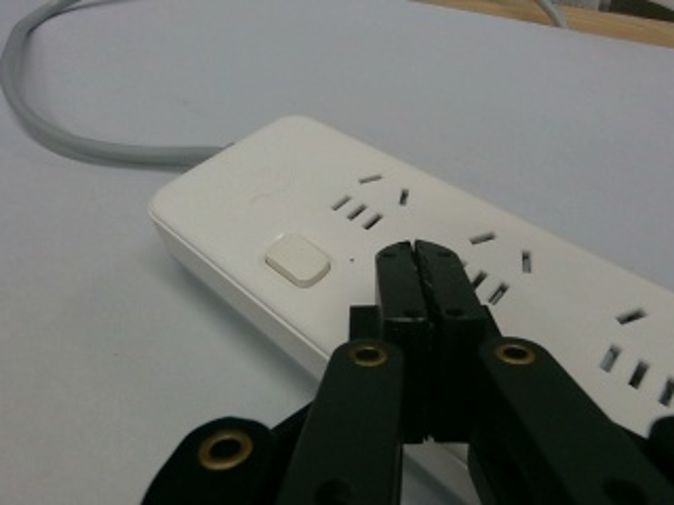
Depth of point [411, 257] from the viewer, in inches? 4 in
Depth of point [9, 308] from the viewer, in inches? 6 in
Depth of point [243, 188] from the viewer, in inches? 6 in
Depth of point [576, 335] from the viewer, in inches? 4 in
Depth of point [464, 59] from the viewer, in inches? 10 in
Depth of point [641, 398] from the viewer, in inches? 4 in
